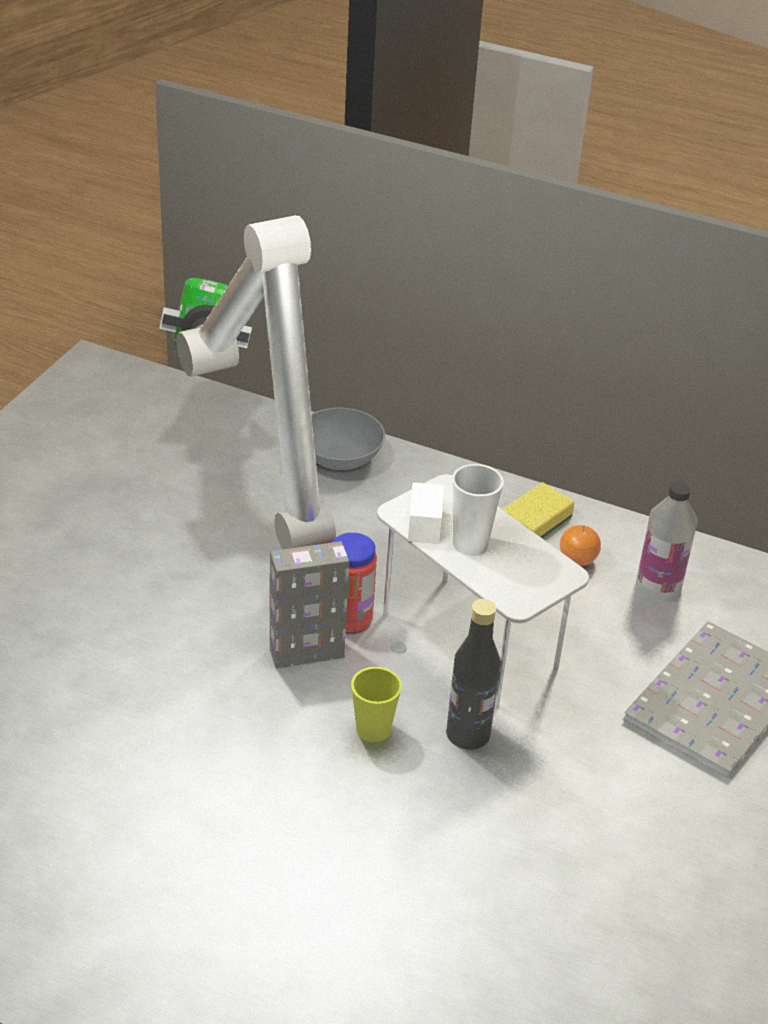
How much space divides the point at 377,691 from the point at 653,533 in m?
0.48

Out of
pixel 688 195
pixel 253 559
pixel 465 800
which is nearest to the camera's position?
pixel 465 800

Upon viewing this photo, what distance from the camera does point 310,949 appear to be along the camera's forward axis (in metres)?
1.80

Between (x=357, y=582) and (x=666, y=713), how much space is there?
18.04 inches

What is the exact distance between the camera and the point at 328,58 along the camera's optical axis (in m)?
5.34

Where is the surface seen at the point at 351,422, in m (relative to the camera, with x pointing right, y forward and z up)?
(-0.054, 2.558, 0.148)

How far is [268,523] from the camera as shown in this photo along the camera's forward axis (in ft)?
7.85

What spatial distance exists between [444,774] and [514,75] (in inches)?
97.11

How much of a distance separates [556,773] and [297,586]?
1.380 feet

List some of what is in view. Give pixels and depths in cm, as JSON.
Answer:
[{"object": "box", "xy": [308, 604], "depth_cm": 209.1}, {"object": "cup", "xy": [474, 507], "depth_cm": 201.0}]

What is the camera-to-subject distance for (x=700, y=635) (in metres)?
2.23

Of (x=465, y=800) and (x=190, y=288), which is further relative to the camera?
(x=190, y=288)

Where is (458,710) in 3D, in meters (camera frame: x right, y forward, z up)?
(0.097, 2.018, -0.259)

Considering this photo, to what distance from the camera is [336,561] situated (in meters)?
2.06

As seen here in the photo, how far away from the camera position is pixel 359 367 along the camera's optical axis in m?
2.92

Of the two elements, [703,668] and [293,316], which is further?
[703,668]

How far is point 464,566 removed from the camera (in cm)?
205.7

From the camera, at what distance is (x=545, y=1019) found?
174.9 centimetres
